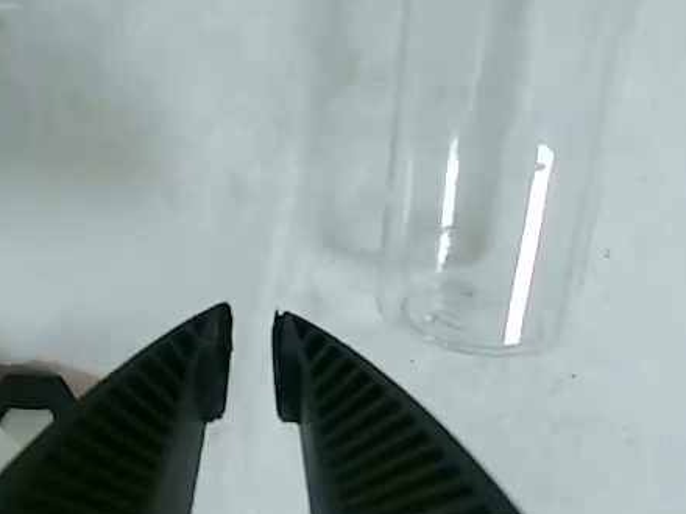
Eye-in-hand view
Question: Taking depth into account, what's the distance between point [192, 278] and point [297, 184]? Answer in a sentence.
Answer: The straight-line distance between point [192, 278] and point [297, 184] is 3.4 cm.

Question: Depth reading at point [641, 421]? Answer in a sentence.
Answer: Along the camera's viewing axis, point [641, 421] is 20.3 cm out.

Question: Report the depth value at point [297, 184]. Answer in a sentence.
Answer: By my estimate, point [297, 184] is 16.1 cm from the camera.

